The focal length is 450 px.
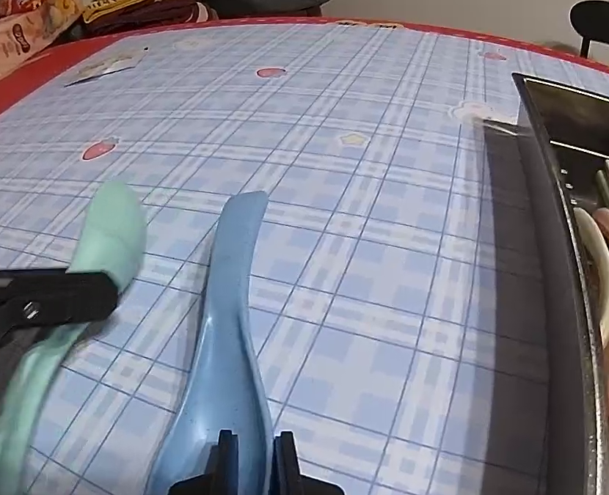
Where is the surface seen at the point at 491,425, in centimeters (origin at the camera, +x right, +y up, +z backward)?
(6.1, -5.4, -12.7)

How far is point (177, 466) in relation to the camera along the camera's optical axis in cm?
11.9

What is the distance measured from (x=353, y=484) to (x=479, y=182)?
0.171m

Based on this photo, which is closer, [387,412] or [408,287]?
[387,412]

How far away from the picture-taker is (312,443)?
0.417ft

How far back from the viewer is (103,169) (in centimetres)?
27.0

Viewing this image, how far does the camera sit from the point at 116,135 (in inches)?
12.14

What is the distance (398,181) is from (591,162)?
140 millimetres

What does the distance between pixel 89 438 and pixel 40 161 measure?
9.79 inches

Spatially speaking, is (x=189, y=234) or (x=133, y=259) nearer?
(x=133, y=259)

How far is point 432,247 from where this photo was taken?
19.1 cm

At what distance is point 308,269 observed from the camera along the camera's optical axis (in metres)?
0.185

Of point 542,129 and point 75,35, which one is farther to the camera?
point 75,35

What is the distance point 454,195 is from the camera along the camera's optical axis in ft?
0.721

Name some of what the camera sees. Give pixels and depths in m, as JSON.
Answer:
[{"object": "steel tray", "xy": [569, 332], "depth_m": 0.118}, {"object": "worktop", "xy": [364, 193], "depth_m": 0.223}, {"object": "blue spoon", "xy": [224, 340], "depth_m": 0.145}]

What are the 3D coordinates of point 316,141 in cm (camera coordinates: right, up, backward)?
(0.8, 6.4, -26.7)

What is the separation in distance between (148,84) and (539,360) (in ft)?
1.261

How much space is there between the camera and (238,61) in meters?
0.408
